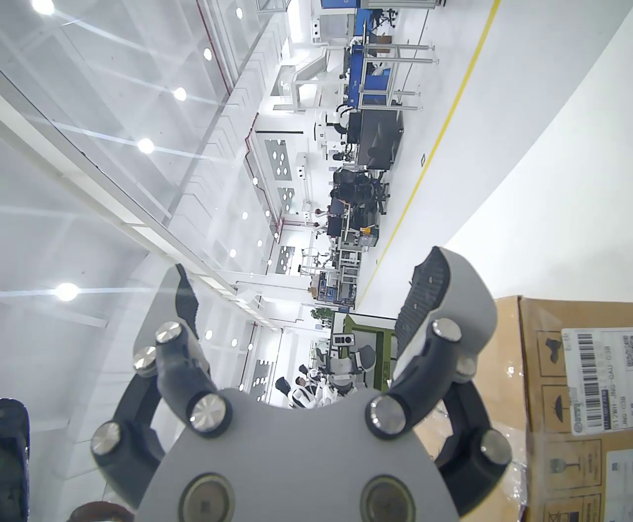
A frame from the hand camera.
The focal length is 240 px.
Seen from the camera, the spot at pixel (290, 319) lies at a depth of 6.71m.
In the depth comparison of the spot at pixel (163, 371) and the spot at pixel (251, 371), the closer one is the spot at pixel (163, 371).
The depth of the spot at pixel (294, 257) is 6.28m.
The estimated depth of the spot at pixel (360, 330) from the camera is 1.93m.
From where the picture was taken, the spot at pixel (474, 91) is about 1.56m away.
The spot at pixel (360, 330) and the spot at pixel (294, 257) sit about 4.45m from each other.
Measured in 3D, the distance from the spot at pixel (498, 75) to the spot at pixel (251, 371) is 7.36m.
